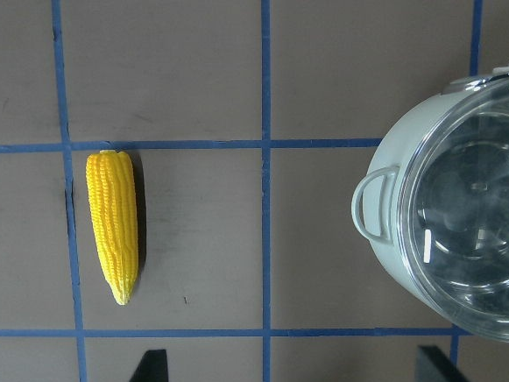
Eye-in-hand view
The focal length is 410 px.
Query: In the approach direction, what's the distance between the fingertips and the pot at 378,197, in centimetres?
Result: About 24.7 centimeters
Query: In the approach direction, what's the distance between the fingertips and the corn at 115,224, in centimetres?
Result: About 29.8 centimeters
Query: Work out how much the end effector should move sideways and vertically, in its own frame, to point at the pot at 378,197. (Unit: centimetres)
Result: Right 10.9 centimeters, up 4.6 centimeters
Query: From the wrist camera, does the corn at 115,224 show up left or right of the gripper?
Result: Left
